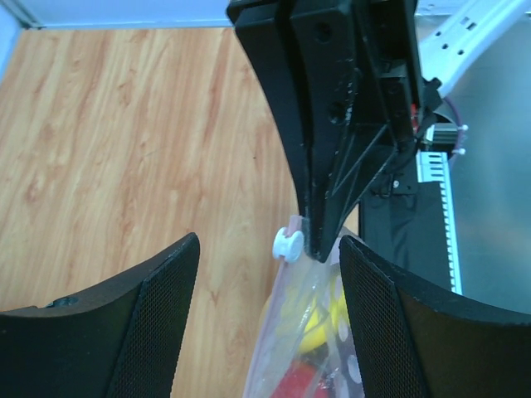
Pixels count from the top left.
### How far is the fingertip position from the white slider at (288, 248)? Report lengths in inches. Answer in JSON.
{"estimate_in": 0.6}

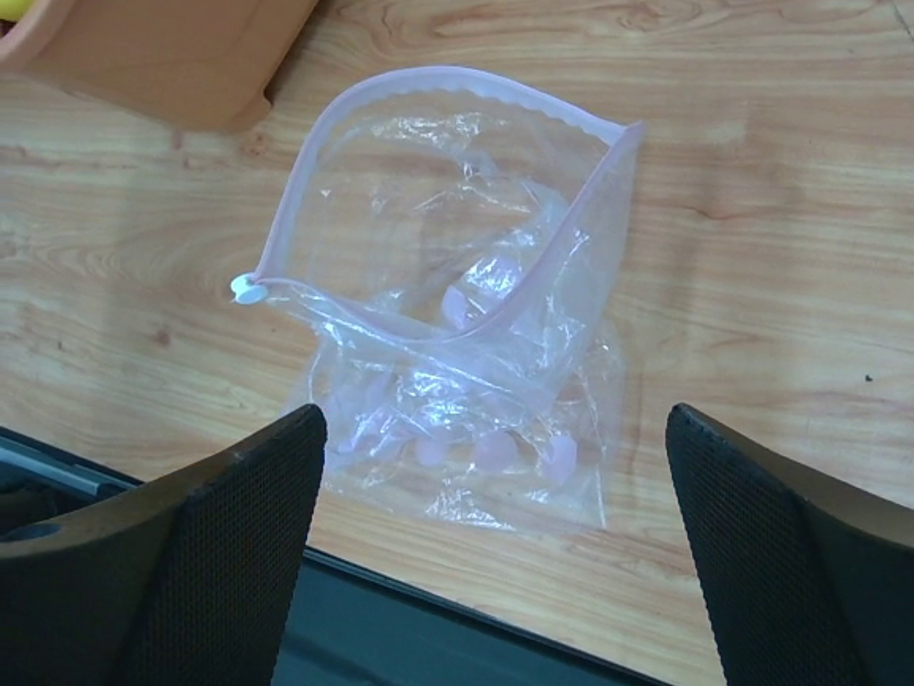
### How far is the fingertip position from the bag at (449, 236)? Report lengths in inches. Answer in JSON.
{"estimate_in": 10.1}

